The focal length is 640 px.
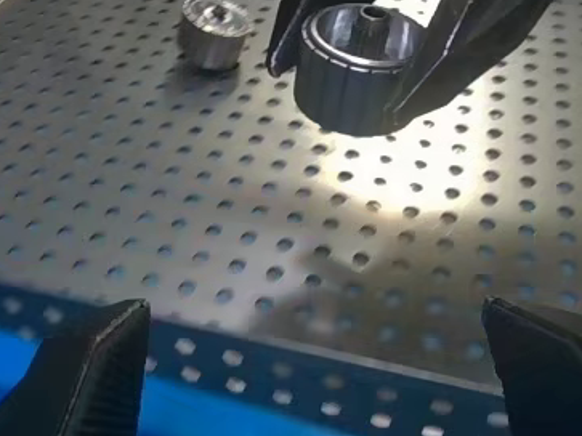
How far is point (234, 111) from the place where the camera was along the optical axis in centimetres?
31.2

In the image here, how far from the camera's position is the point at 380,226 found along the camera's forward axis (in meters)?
0.26

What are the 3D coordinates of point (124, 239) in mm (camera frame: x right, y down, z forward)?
(-68, 9, 251)

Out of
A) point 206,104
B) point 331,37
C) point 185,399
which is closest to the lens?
point 185,399

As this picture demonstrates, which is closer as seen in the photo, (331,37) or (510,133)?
(331,37)

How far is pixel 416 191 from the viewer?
27.4 centimetres

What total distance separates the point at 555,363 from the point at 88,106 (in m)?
0.28

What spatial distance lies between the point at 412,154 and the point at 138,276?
5.25 inches

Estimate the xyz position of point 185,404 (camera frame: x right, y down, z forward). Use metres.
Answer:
(-0.022, 0.040, 0.130)

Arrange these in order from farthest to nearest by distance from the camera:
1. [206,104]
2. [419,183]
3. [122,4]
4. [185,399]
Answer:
[122,4]
[206,104]
[419,183]
[185,399]

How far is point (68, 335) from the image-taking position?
8.3 cm

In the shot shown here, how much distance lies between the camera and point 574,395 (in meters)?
0.08

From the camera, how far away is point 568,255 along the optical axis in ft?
0.80

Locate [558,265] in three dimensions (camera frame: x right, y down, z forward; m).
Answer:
(0.100, 0.018, 0.241)

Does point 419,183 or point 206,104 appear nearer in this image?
point 419,183

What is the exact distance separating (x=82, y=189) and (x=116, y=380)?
0.21 metres

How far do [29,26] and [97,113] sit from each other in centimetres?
11.1

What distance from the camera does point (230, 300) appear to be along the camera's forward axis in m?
0.23

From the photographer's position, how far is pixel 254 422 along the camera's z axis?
0.13m

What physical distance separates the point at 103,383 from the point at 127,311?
1.9 centimetres

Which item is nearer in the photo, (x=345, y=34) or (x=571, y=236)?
(x=345, y=34)

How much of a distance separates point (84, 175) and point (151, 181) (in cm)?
3.2

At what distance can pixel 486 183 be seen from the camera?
0.27 metres
